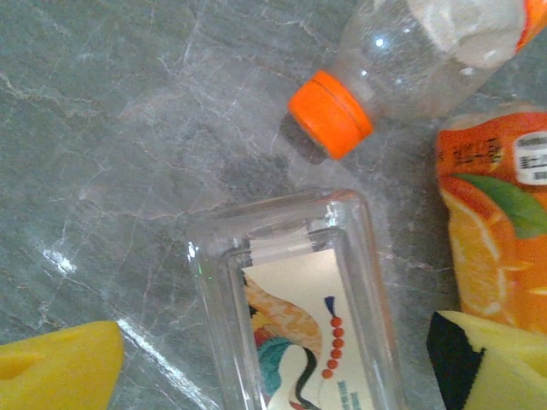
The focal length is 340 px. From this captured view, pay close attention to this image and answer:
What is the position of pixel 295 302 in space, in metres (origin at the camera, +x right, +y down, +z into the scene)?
(0.007, 0.026, 0.090)

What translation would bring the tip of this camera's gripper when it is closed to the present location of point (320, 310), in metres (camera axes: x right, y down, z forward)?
(0.013, -0.007, -0.004)

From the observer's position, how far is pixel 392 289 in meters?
0.154

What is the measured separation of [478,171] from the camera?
4.29 inches

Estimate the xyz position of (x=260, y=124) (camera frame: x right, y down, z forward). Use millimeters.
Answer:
(-4, -35, 146)

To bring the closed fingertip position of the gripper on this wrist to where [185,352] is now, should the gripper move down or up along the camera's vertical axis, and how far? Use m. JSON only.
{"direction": "down", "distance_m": 0.032}

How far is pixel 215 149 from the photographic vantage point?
5.75 inches

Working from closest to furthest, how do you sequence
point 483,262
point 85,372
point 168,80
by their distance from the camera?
point 85,372
point 483,262
point 168,80

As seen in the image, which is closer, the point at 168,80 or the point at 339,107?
the point at 339,107

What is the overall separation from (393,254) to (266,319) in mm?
85

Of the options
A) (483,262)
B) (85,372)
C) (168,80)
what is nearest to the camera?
(85,372)

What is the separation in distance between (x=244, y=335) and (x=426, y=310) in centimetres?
10.3

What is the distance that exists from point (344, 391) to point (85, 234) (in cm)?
12.1

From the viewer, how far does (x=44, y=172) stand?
14.4cm

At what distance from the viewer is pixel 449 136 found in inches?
4.75

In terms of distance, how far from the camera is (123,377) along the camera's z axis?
0.500ft

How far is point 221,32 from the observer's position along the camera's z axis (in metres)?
0.143

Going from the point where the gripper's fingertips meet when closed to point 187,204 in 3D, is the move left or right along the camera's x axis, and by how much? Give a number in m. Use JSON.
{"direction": "left", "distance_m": 0.037}

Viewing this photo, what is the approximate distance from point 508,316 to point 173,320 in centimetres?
12.9

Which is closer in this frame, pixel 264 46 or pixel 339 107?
pixel 339 107

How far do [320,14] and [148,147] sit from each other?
94mm

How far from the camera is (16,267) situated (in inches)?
5.74

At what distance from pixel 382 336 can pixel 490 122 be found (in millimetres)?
102

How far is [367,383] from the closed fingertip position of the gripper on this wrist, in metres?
0.031

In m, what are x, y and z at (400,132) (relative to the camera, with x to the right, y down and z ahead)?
(0.058, -0.032, 0.149)

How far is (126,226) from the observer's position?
147mm

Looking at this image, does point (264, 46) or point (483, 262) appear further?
point (264, 46)
